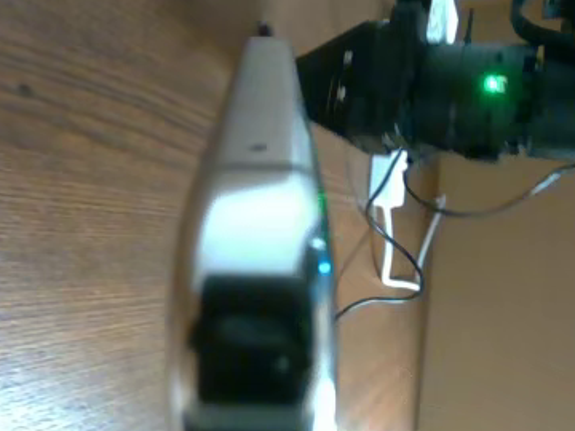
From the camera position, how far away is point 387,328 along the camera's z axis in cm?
68.2

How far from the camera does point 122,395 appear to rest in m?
0.243

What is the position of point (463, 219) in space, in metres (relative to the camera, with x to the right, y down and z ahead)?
(0.303, 0.008, 0.906)

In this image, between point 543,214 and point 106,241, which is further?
point 543,214

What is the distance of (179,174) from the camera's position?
0.900ft

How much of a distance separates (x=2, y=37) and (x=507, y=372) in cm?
88.1

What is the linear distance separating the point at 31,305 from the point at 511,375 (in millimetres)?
839

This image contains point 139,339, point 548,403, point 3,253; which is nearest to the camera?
point 3,253

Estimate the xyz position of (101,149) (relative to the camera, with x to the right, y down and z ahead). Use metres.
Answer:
(-0.082, -0.029, 0.225)

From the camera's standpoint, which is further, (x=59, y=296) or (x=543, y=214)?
(x=543, y=214)

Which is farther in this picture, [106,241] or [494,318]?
[494,318]

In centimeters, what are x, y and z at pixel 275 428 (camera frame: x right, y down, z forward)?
(-0.1, 2.2, 5.3)

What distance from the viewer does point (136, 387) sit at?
25.1cm

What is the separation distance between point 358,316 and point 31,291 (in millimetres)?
419

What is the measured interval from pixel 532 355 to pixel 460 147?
69.1cm

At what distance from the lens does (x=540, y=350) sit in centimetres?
83.7

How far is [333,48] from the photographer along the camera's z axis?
301 millimetres

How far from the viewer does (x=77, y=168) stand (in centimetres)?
21.3

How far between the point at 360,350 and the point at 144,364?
36.7cm

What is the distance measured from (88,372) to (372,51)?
0.213 m

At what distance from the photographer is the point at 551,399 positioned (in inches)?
32.50

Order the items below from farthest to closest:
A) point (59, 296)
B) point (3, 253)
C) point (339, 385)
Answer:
1. point (339, 385)
2. point (59, 296)
3. point (3, 253)

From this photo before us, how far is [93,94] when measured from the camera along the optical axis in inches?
8.64
